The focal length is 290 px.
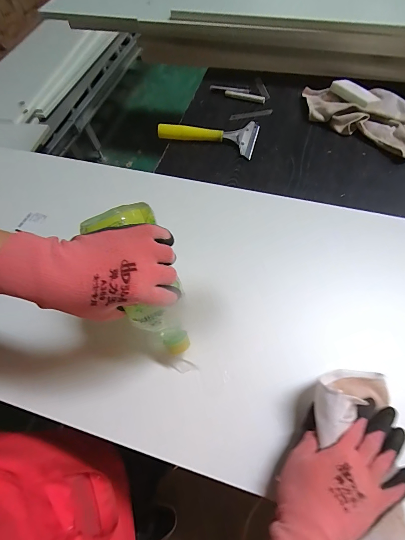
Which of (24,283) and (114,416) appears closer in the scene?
(24,283)

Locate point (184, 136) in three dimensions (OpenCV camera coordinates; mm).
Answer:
(-38, -294, 627)

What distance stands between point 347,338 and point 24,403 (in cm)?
56.8

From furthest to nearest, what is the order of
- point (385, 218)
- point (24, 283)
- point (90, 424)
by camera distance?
1. point (385, 218)
2. point (90, 424)
3. point (24, 283)

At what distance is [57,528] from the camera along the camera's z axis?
1.213 feet

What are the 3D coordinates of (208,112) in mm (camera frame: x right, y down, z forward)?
(16, -376, 676)

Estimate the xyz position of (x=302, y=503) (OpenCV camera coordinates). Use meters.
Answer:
(0.092, 0.212, 0.271)

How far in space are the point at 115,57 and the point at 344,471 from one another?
85.65 inches

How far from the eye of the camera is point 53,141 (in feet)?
4.534

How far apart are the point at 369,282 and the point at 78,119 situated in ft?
5.196

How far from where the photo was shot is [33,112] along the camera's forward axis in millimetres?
1428

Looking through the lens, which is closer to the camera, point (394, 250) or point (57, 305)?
point (57, 305)

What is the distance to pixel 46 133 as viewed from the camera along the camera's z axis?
1.340 m

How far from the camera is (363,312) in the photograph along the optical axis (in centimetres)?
57.5

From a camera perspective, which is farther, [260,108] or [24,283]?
[260,108]

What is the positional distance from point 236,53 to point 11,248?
2.555 feet

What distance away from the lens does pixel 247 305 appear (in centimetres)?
65.5

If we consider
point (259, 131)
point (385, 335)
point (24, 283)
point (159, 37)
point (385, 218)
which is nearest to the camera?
point (24, 283)

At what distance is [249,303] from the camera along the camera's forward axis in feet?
2.144

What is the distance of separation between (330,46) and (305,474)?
0.872 m

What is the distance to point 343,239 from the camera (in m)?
0.525

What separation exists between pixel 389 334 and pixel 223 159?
48.7 cm

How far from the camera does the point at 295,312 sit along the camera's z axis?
24.41 inches
